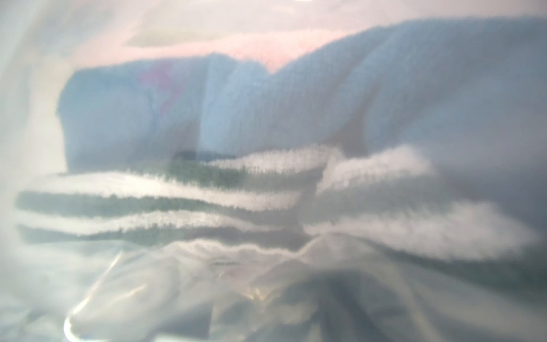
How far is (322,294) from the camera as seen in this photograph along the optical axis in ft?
0.280

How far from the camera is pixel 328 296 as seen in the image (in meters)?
0.078

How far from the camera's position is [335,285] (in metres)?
0.082

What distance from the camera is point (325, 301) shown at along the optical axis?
8.2 cm

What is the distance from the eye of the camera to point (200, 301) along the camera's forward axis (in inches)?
2.91

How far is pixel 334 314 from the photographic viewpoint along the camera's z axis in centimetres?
7.2

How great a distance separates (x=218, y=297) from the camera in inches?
3.81

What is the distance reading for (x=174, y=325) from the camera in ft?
0.203
